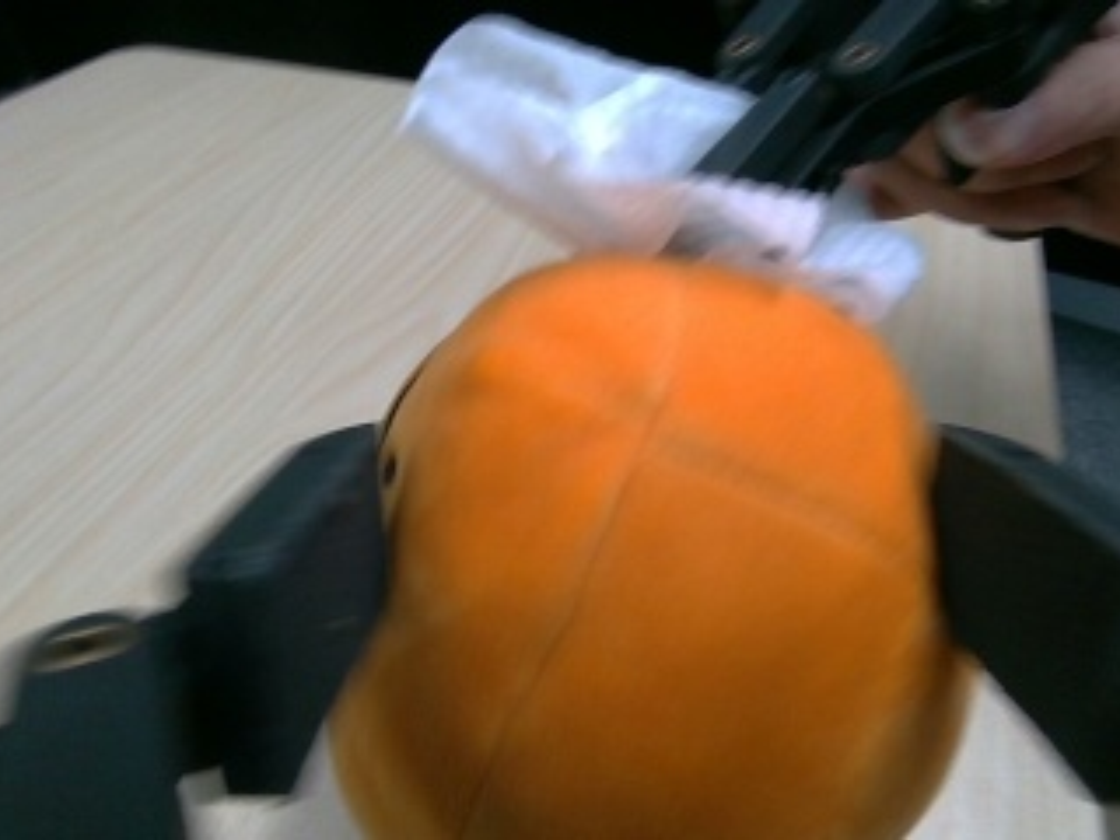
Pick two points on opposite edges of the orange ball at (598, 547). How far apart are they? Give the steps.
Real size: about 6.3 cm
Endpoints: (393, 547), (929, 547)
Size in the image = 929 - 393 = 536 px
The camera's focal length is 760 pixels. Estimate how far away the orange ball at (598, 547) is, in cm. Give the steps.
Distance from the camera = focal length * real size / size in the image = 760 * 6.3 / 536 = 8.9 cm
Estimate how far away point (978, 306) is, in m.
0.32
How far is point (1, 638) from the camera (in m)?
0.21
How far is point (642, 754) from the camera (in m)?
0.08
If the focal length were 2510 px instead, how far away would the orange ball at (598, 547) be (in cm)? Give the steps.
Distance from the camera = focal length * real size / size in the image = 2510 * 6.3 / 536 = 29.5 cm
